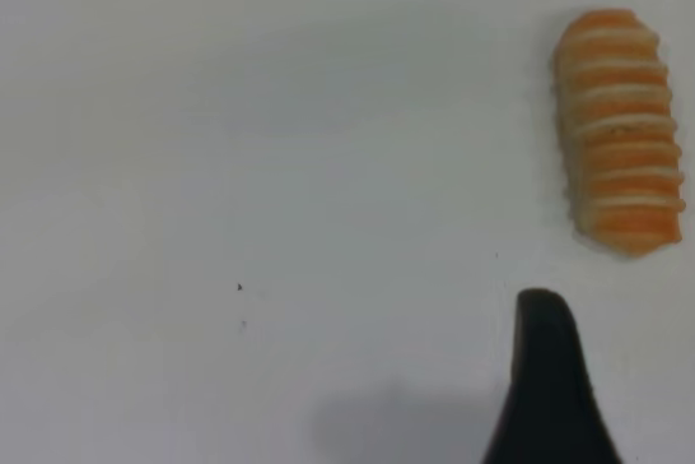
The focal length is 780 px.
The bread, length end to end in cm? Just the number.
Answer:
14.9
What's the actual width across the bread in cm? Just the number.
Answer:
6.7
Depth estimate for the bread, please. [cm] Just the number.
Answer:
44.1
